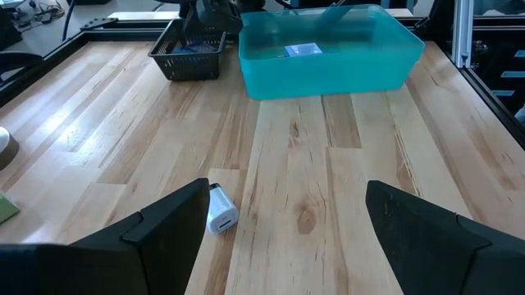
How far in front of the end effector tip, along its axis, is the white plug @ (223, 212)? 10.2 centimeters
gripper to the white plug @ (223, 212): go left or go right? Left
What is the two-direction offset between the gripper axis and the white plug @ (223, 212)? 4.6 centimeters to the left and 7.5 centimeters down
